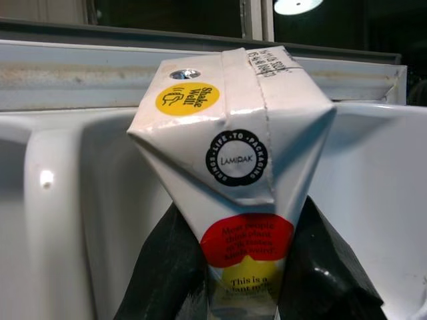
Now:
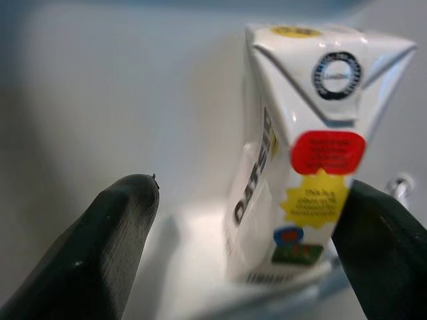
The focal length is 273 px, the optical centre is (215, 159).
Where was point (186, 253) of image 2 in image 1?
out of view
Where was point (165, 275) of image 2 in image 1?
out of view
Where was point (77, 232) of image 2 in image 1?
on the gripper
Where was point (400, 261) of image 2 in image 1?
on the gripper
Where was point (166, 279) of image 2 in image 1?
out of view
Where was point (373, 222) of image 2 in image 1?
on the gripper
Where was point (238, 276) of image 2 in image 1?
out of view
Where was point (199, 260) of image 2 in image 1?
out of view
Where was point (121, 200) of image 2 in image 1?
on the gripper
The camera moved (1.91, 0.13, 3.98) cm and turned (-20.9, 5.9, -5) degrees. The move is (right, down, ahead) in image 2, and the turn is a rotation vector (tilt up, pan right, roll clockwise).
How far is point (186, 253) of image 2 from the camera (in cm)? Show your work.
In image 1: out of view, so can't triangulate
Depth ≈ 11.7 cm
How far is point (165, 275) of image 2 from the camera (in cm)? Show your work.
In image 1: out of view, so can't triangulate
Depth ≈ 11.5 cm
